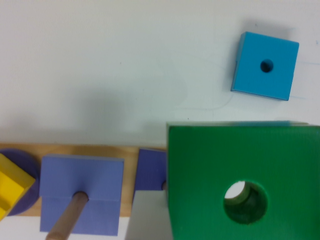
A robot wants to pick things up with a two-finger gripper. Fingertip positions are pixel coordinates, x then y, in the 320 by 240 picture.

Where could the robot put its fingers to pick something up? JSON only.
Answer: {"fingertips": [[226, 61], [295, 75]]}

